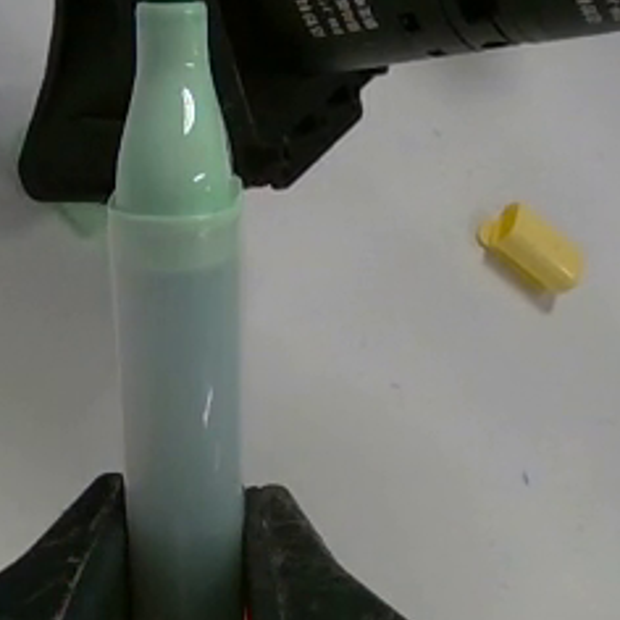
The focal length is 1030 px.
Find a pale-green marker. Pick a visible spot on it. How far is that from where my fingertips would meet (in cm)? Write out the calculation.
Where the fingertips would meet: at (193, 500), depth ≈ 14.9 cm
Pale-green marker: at (177, 203), depth ≈ 10.5 cm
Forward = object depth - fingertip depth = 10.5 - 14.9 = -4.4 cm
Right of the fingertips ≈ 0.0 cm
Down from the fingertips ≈ -3.5 cm
Total distance = sqrt(forward^2 + right^2 + down^2) = sqrt((-4.4)^2 + 0.0^2 + (-3.5)^2) = 5.6 cm
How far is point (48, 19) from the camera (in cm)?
34.0
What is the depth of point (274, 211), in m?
0.366
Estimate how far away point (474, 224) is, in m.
0.426
